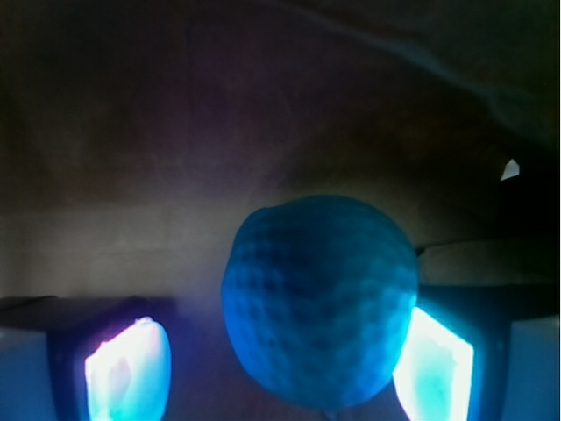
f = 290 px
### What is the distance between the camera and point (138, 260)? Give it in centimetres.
7.6 centimeters

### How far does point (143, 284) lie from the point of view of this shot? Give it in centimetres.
7.5 centimeters

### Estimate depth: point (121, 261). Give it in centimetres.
7.6 centimeters

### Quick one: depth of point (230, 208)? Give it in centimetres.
7.5 centimeters

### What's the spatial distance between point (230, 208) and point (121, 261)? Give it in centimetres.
3.2 centimeters

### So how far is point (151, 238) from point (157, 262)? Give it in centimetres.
0.7 centimeters

